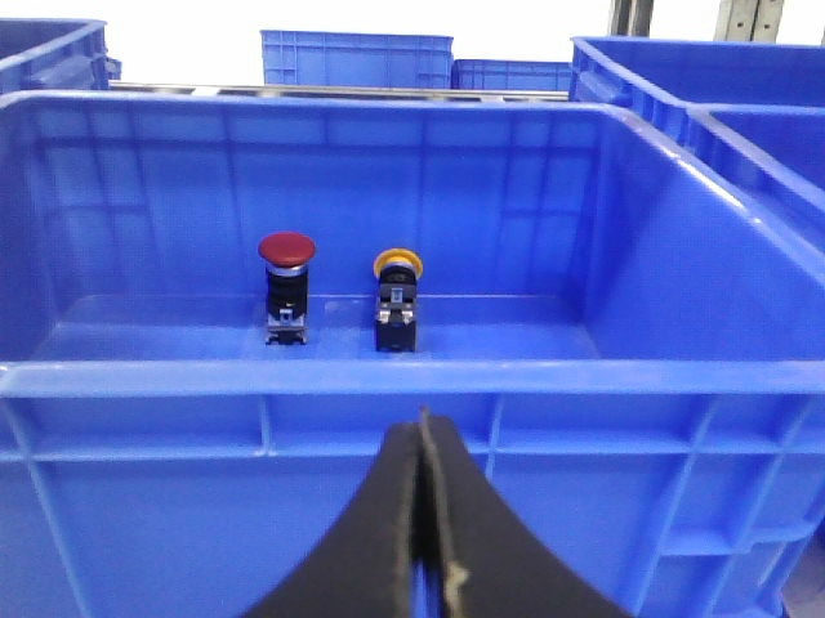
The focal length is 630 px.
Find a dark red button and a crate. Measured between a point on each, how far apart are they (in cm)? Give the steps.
Dark red button: at (288, 250), depth ≈ 41.9 cm
Crate: at (304, 58), depth ≈ 123.6 cm
Offset in the image plane ≈ 45.2 cm
Depth offset = 123.6 - 41.9 = 81.7 cm
Total distance = sqrt(offset in the image plane^2 + depth offset^2) = sqrt(45.2^2 + 81.7^2) = 93.4 cm
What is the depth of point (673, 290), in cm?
34.7
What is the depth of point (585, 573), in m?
0.235
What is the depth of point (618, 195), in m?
0.422
